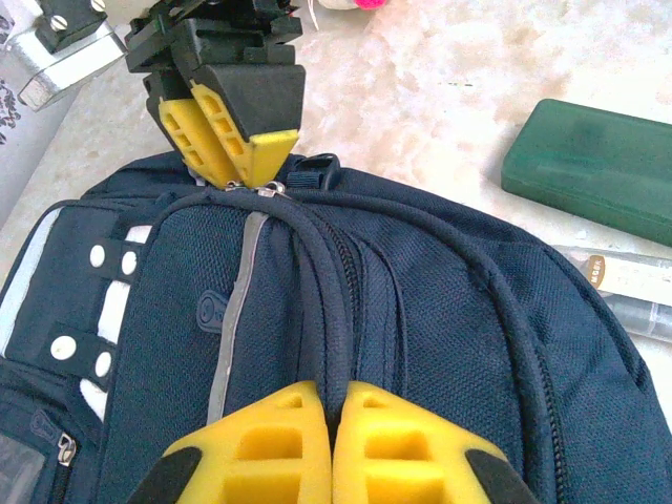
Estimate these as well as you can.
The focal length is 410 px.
Prompt: Give me the depth of the surface at (489, 59).
A) 16.7 cm
B) 35.6 cm
Response: B

Prompt: For my depth test, please say which of the surface at (26, 147) and the surface at (529, 211) is the farther object.
A) the surface at (26, 147)
B) the surface at (529, 211)
Response: A

Prompt: I'm trying to figure out if the surface at (383, 417) or the surface at (574, 161) is closer to the camera. Which?
A) the surface at (574, 161)
B) the surface at (383, 417)
Response: B

Prompt: what depth is the surface at (572, 57) at
A) 33.2 cm
B) 23.2 cm
C) 16.2 cm
Response: A

Prompt: Work out how far the surface at (211, 90) is from the camera's viewpoint.
A) 13.5 cm
B) 26.8 cm
C) 19.1 cm
Response: C

